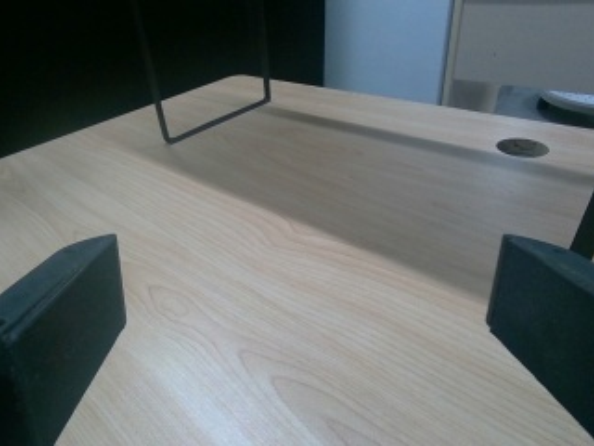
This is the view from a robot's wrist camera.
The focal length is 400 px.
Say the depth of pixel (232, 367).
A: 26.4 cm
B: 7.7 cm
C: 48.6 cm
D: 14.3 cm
A: 26.4 cm
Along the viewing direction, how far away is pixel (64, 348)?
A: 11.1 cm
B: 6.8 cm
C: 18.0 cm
B: 6.8 cm
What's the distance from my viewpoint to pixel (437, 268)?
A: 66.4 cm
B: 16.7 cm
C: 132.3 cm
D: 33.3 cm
D: 33.3 cm
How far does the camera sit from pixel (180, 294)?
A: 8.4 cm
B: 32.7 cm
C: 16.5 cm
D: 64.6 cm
B: 32.7 cm
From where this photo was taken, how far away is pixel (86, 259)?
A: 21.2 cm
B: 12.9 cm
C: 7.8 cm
C: 7.8 cm
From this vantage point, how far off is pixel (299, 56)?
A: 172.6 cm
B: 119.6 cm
A: 172.6 cm
